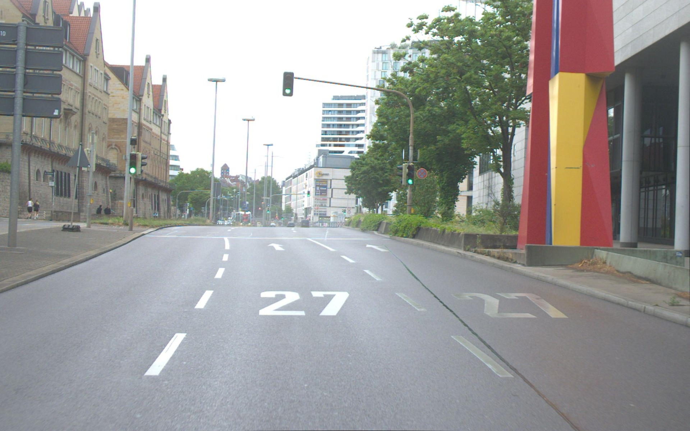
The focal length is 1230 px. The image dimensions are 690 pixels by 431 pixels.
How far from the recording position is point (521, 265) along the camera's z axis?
25863mm

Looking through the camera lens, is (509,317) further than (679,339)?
Yes

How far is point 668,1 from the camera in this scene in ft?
133

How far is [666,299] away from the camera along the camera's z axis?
58.7 feet

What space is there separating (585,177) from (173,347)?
54.9 ft

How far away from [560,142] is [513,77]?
33.6 feet

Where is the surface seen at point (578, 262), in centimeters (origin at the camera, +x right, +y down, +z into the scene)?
(492, 105, 2564)

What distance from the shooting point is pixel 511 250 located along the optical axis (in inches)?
1125

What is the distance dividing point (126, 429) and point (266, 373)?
8.76ft

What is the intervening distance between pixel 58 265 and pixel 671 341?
44.2 ft

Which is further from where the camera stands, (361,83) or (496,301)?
(361,83)

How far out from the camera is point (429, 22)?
4292 centimetres

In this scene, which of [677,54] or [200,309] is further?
[677,54]

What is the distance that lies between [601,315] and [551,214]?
14.9 metres

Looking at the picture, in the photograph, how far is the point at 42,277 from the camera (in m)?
20.6

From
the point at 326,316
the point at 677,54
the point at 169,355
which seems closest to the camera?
the point at 169,355

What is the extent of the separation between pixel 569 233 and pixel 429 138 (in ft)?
97.5

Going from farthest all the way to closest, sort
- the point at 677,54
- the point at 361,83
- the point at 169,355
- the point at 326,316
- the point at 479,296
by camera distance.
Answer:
the point at 361,83 → the point at 677,54 → the point at 479,296 → the point at 326,316 → the point at 169,355

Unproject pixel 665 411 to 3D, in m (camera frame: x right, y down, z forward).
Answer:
(2.38, 1.47, 9.08)

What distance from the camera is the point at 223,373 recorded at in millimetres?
10735

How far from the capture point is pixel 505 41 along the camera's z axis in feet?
137

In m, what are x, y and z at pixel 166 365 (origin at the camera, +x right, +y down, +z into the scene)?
(-1.59, 1.38, 11.10)

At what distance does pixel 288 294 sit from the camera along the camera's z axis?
1926cm
